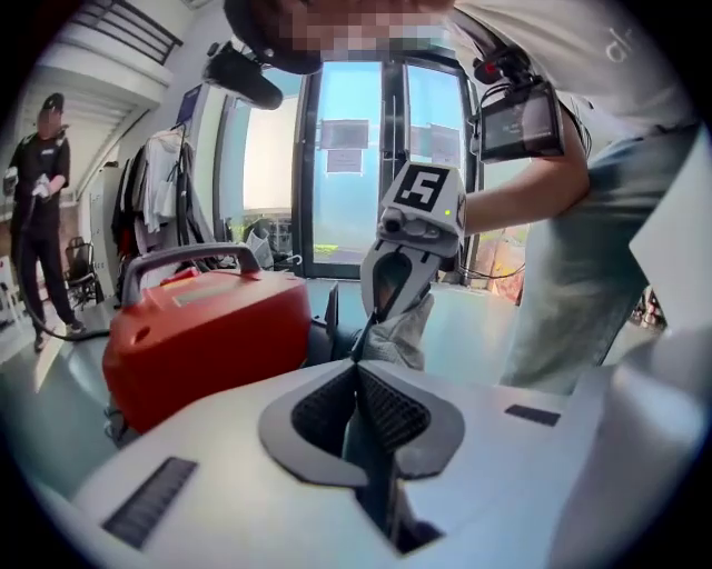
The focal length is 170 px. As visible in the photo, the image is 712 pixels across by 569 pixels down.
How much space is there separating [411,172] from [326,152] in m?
1.566

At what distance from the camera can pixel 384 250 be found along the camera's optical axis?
19.4cm

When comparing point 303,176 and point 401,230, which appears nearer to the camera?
point 401,230

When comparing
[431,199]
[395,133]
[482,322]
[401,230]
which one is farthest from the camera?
[395,133]

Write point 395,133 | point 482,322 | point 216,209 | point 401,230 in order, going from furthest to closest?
point 216,209 > point 395,133 > point 482,322 > point 401,230

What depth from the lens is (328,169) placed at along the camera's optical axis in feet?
4.361

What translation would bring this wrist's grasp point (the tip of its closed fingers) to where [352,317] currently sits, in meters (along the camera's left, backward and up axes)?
(0.027, -0.919, -0.161)

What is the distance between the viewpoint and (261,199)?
1.432m

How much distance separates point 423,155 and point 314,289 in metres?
1.560

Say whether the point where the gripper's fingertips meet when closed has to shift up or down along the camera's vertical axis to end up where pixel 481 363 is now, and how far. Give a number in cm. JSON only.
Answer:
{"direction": "down", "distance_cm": 32.0}

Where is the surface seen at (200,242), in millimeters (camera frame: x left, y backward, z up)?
(1219, -1033, 317)

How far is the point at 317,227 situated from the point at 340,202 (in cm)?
31.2

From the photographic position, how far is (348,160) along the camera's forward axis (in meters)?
1.297

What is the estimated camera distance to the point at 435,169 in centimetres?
14.4

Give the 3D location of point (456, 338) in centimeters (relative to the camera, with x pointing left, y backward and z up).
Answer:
(-55.5, -81.6, -30.5)

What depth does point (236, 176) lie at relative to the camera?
1.333 metres

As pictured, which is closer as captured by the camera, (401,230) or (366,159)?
(401,230)

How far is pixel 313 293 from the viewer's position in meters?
1.296

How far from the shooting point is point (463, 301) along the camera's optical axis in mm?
1228

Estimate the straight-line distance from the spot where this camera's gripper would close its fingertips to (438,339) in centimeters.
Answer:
86.3

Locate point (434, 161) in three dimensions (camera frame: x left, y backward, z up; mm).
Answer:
(-727, -1263, 1117)

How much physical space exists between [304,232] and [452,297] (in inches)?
56.76

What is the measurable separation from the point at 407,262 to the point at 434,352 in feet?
2.382

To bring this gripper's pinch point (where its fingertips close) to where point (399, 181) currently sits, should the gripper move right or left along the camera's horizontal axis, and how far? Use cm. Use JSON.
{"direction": "right", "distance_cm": 4.2}

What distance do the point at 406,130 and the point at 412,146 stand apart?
0.150 m

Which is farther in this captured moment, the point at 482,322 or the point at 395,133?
the point at 395,133

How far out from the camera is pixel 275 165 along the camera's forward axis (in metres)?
1.313
